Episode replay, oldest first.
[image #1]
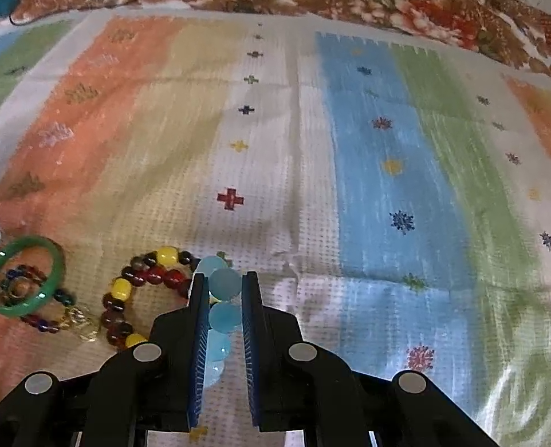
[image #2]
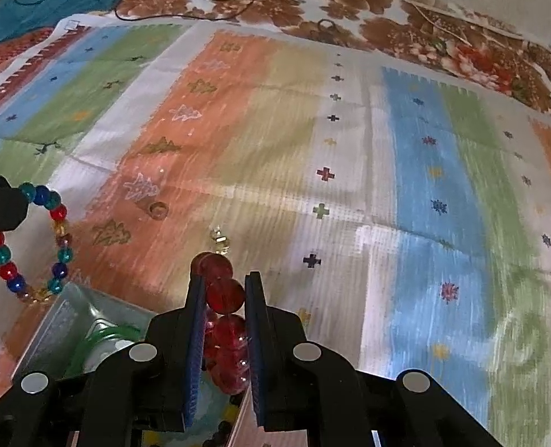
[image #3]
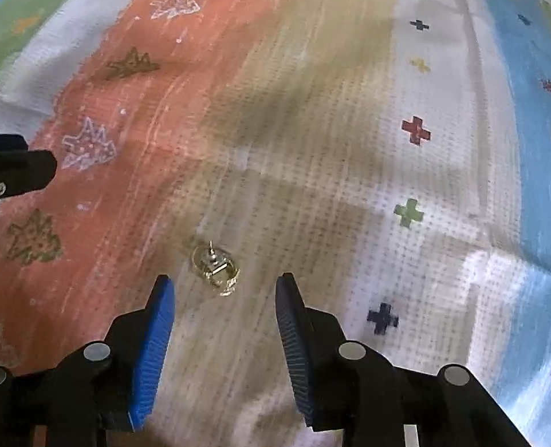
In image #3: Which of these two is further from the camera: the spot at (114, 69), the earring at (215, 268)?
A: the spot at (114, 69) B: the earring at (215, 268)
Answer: A
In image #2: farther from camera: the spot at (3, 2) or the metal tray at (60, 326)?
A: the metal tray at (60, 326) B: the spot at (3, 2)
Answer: B
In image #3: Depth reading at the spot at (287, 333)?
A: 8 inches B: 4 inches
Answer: B
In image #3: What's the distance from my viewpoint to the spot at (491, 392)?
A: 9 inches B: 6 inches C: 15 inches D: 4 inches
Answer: B
